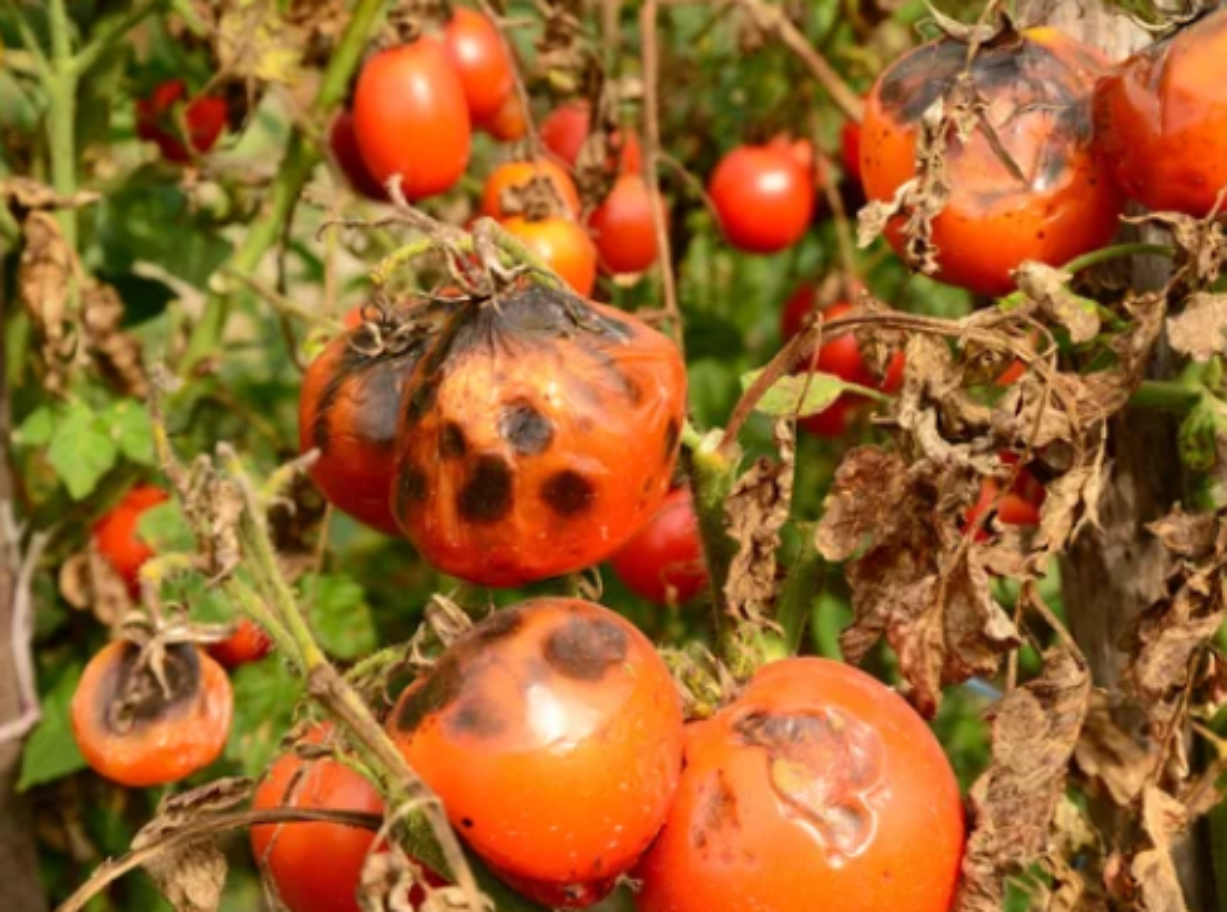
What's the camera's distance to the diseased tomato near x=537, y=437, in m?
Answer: 0.559 m.
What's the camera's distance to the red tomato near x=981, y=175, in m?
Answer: 0.646 m.
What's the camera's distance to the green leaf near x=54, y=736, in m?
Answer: 0.907 m.
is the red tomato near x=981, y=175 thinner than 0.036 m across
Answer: No.
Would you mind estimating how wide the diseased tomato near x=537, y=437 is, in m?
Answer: 0.069 m.
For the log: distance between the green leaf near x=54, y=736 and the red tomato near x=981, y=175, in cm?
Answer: 42.1 cm.
